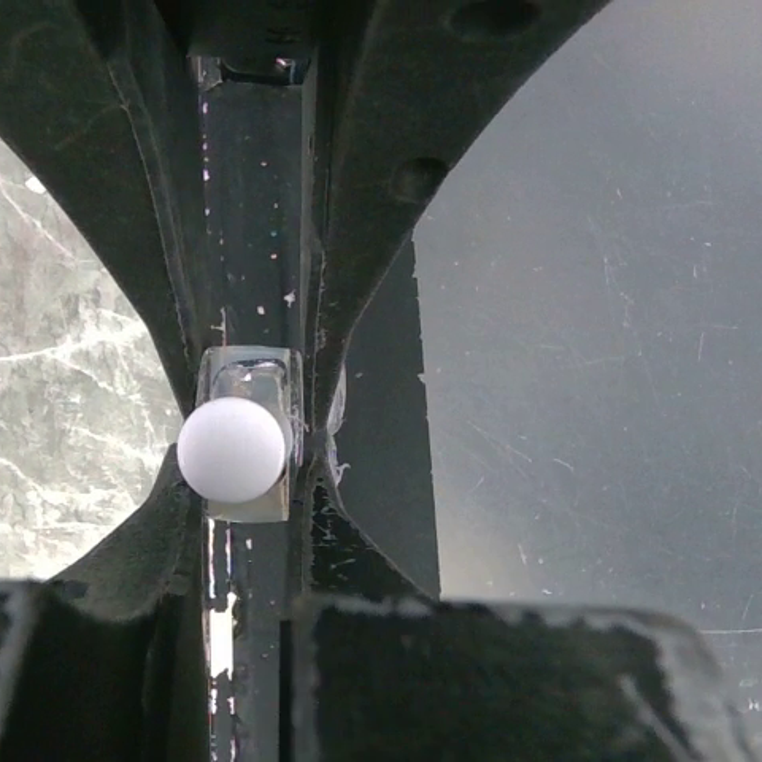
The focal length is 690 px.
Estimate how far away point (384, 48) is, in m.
0.068
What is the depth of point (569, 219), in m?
0.401
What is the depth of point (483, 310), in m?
0.380
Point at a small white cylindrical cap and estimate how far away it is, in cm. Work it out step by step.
Pixel: (230, 440)
Opposite edges: (178, 450), (286, 450)
Apparent size = 286 - 178 = 108 px
True size ~ 1.5 cm
Distance from the camera = focal length * true size / apparent size = 690 * 1.5 / 108 = 9.6 cm
